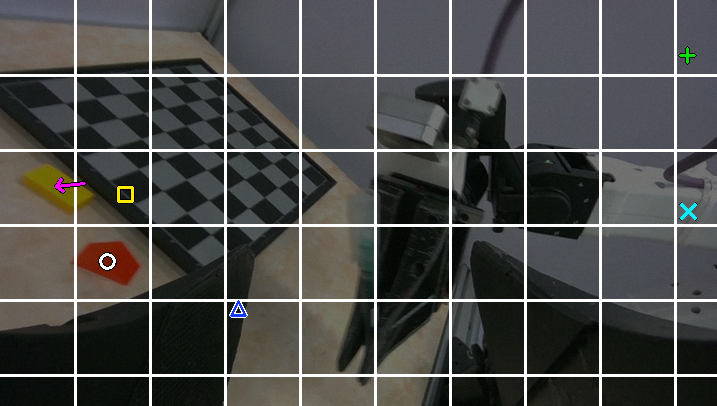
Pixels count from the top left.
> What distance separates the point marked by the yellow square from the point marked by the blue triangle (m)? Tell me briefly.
My estimate is 0.315 m.
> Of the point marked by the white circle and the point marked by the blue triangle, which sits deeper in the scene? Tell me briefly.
The point marked by the white circle is farther.
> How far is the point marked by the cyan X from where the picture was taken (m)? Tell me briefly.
It's roughly 0.281 m from the lens.
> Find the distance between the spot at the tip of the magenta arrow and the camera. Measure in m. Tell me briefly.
0.345 m, roughly.
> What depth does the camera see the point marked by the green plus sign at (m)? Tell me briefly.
Looks like 0.518 m.
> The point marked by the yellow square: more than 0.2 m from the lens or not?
Yep
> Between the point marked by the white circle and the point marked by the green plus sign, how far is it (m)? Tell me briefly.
Estimated: 0.772 m.
